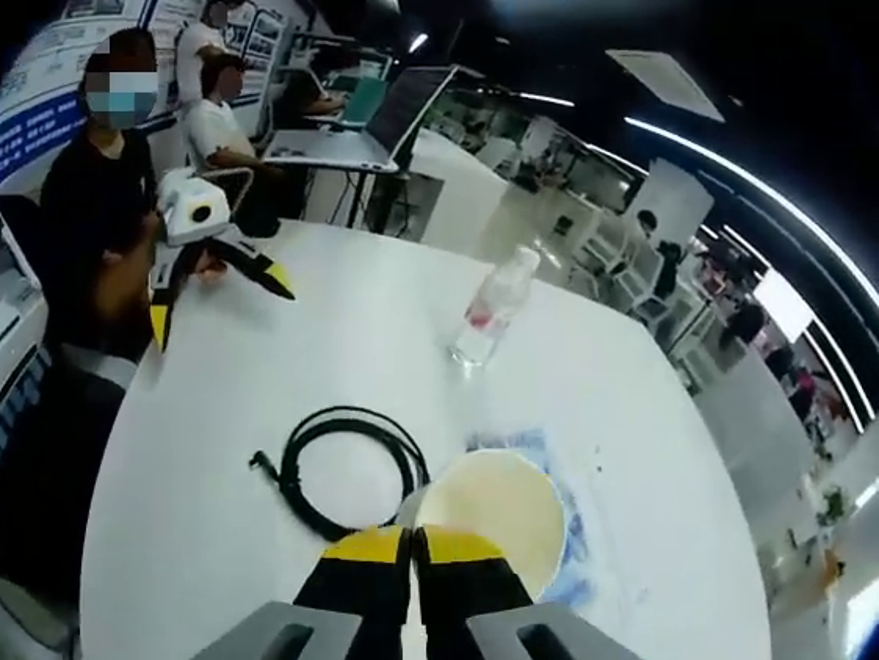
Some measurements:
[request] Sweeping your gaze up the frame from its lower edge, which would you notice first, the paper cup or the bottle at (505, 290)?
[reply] the paper cup
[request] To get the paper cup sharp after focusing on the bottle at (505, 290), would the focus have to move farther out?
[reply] no
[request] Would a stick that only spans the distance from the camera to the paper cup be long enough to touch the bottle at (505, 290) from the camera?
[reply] no
